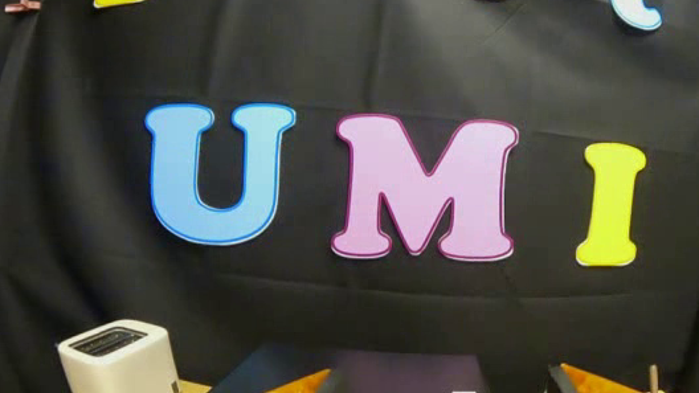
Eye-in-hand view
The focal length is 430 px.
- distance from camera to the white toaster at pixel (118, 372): 22.4 inches
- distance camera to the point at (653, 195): 33.5 inches
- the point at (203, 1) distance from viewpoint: 34.8 inches
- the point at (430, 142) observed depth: 34.3 inches
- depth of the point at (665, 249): 33.2 inches
